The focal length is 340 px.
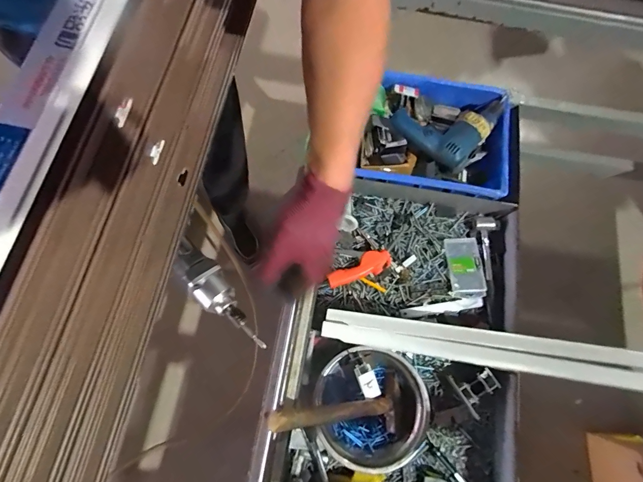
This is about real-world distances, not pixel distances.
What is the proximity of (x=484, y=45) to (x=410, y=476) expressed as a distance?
1.70 m

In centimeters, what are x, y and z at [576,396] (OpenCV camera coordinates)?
(95.6, 58.4, 129.3)

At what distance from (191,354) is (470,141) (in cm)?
98.8

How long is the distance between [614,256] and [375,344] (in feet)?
4.03

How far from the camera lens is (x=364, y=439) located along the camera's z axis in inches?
25.34

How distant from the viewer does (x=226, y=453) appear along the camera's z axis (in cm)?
111.7

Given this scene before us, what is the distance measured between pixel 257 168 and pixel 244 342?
28.10 inches

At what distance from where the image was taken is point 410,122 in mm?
711

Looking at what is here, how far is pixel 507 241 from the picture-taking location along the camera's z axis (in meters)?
0.77

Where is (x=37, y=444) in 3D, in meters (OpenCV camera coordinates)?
(-0.227, 0.163, 0.276)

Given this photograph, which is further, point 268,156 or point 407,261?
point 268,156

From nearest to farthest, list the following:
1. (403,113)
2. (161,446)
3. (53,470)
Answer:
(53,470), (403,113), (161,446)

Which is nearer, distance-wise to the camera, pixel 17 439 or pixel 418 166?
pixel 17 439

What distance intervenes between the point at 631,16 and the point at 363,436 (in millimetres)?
920

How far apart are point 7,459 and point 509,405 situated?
735 millimetres

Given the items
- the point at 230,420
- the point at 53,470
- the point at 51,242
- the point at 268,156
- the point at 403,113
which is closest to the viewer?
the point at 51,242

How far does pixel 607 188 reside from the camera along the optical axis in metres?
1.30

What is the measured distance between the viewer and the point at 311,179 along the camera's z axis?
36.1 centimetres

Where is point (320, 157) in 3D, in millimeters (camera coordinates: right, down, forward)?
(-1, -88, 359)

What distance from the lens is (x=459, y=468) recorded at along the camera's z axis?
2.201 ft

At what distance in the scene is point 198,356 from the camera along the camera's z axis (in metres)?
1.08

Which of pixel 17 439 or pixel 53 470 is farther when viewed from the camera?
pixel 53 470

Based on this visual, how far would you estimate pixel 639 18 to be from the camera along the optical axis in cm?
63.3
